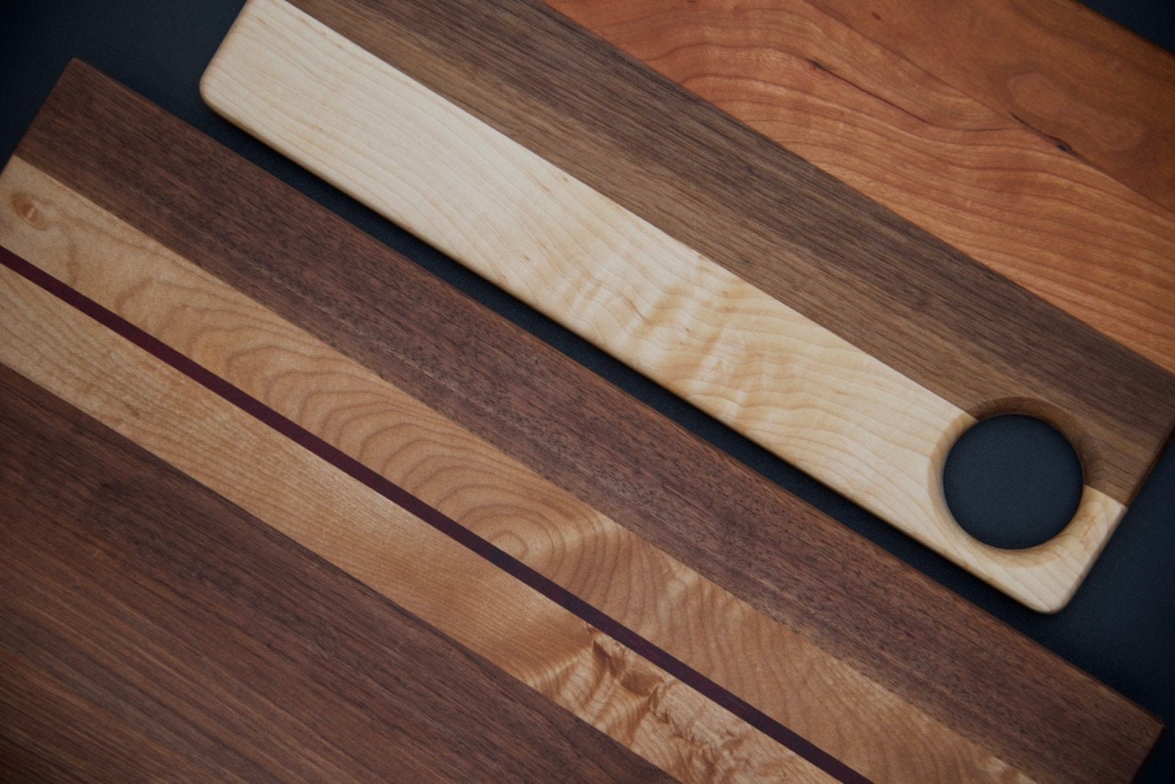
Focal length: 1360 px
the circular cutout width estimate: 47 mm
